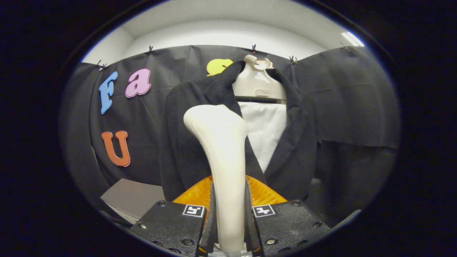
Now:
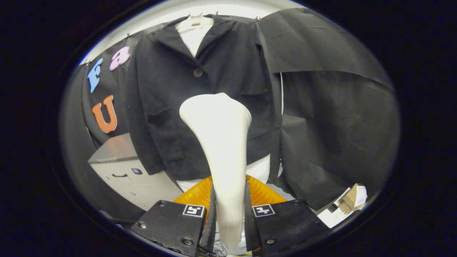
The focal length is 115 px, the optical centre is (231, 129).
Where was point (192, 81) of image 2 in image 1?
hidden
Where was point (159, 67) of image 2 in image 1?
hidden
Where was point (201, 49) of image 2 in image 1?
[275, 163]
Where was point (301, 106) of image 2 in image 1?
[321, 171]
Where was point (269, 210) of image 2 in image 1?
on the gripper
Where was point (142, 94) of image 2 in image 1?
hidden
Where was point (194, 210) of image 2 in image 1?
on the gripper
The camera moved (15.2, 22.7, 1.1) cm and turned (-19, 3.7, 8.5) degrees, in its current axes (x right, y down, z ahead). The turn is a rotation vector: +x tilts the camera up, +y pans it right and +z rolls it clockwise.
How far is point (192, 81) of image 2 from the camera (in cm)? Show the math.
Same point in image 1: hidden, so can't triangulate
Estimated depth ~ 23.9 cm
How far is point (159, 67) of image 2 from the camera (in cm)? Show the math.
Same point in image 1: hidden, so can't triangulate
Estimated depth ~ 19.6 cm
